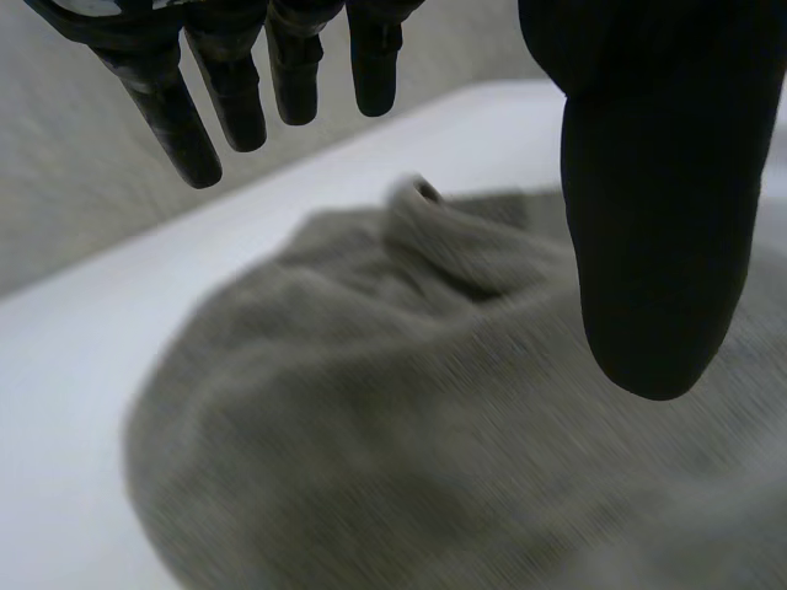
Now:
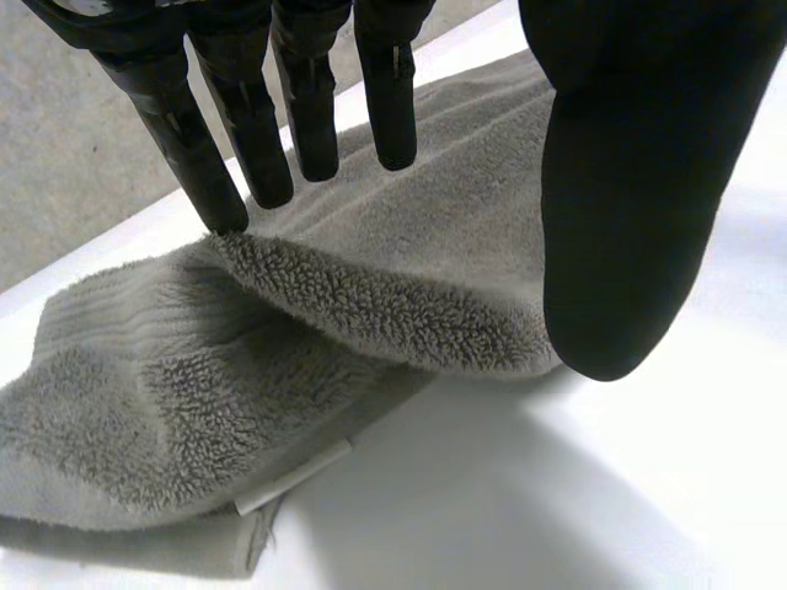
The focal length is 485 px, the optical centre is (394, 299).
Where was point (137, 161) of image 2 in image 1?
[22, 238]
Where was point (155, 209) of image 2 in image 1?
[38, 293]
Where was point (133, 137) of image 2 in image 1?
[20, 212]
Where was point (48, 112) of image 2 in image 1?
out of view
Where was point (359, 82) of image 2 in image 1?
[282, 170]
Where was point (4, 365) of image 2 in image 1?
out of view
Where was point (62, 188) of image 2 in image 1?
out of view
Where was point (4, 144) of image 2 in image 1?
out of view
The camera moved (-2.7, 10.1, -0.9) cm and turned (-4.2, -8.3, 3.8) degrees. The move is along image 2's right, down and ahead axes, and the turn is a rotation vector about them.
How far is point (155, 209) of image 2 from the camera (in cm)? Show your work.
Match in image 1: (38, 293)
Lens distortion: small
Without the rotation = (38, 293) rotated by (4.2, 8.3, -3.8) degrees = (135, 279)
Shift in y = 279 - 209 = 70 px
Pixels from centre = 279 - 299 = -20 px
Depth = (focal length * move down - pixels from centre * move ahead) / shift = (485 * 10.1 - (-20) * (-0.9)) / 70 = (4898.5 - 18) / 70 = 4880.5 / 70 = 69.7 cm
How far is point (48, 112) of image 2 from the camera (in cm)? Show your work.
Match in image 1: out of view, so can't triangulate
Estimated depth ~ 62.9 cm
